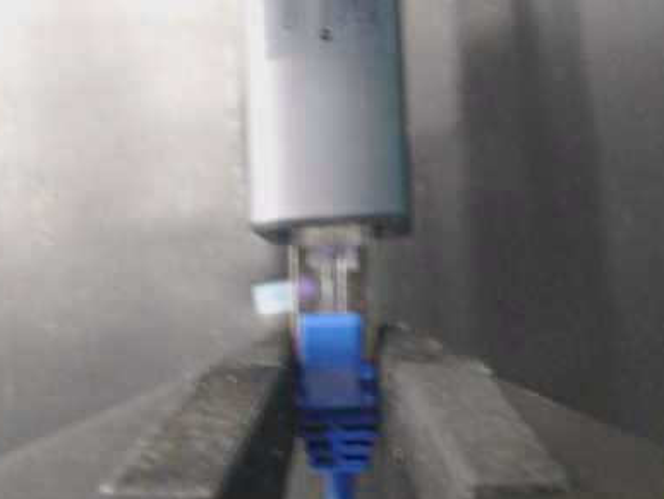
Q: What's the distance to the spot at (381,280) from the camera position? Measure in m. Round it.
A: Approx. 0.23 metres
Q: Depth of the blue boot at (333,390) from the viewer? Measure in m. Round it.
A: Approx. 0.15 metres
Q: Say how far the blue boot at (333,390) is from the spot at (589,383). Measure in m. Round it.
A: Approx. 0.08 metres
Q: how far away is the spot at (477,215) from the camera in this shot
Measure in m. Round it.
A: Approx. 0.23 metres
